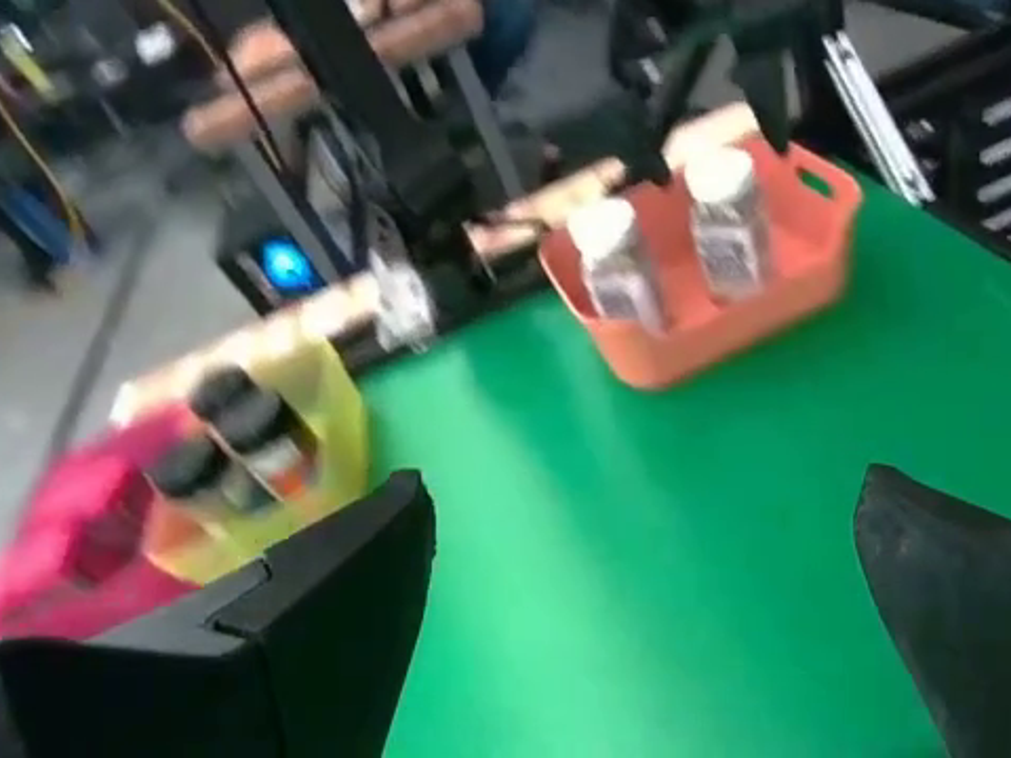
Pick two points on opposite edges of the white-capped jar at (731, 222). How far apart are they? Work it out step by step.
Actual size ≈ 4.8 cm
Edge pixels: (694, 230), (764, 216)
Size in pixels = sqrt((764 - 694)^2 + (230 - 216)^2) = 71 px
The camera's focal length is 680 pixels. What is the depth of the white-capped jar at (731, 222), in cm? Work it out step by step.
Depth = focal length * actual size / size in pixels = 680 * 4.8 / 71 = 46.0 cm
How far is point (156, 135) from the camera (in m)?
3.993
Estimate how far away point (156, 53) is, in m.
3.431
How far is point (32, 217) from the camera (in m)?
3.533
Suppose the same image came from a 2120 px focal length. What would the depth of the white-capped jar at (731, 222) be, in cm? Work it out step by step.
Depth = focal length * actual size / size in pixels = 2120 * 4.8 / 71 = 143.3 cm
